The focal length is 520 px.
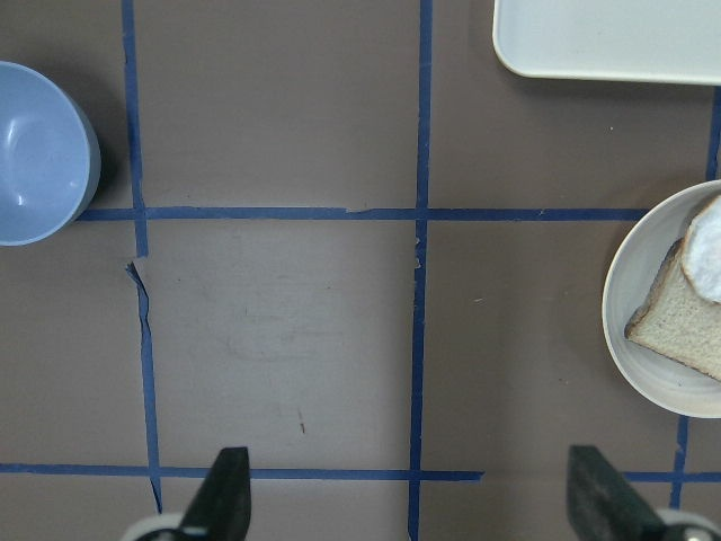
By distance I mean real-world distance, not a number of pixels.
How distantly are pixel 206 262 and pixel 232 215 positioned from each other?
0.152 feet

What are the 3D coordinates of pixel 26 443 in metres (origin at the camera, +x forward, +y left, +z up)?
(0.479, 0.311, -0.158)

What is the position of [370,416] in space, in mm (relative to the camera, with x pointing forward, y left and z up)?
(471, -6, -130)

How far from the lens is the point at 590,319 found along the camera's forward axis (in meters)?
0.455

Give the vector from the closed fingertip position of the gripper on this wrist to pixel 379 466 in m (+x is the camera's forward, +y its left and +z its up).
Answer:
(0.319, -0.002, -0.120)

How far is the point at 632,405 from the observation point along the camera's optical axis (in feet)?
1.533

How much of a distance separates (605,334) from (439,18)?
288 millimetres

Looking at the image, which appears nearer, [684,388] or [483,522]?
[684,388]

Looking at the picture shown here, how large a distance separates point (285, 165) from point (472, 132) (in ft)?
0.517

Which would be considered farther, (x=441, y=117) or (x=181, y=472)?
(x=181, y=472)

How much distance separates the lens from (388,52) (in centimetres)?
42.2

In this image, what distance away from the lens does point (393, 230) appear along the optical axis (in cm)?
44.5

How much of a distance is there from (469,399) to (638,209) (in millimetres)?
218

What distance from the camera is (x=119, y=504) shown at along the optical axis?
0.488 meters

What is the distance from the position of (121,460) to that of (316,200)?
0.300 meters

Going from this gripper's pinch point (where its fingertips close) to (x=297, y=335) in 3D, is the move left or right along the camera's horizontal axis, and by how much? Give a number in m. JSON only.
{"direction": "left", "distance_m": 0.070}

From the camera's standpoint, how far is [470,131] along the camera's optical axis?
1.415 feet

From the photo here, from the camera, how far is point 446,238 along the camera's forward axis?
17.54 inches

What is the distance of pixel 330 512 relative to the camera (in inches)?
19.16

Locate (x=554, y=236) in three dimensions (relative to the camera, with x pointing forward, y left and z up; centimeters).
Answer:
(44.4, -16.3, 3.1)

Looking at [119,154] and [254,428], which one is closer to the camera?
[119,154]

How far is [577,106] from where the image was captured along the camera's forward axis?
0.427 metres

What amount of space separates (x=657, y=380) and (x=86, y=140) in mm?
503

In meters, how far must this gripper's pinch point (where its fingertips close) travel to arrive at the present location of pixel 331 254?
0.300

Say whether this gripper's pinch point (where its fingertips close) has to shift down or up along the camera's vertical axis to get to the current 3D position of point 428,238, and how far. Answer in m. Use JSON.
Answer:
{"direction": "up", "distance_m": 0.087}
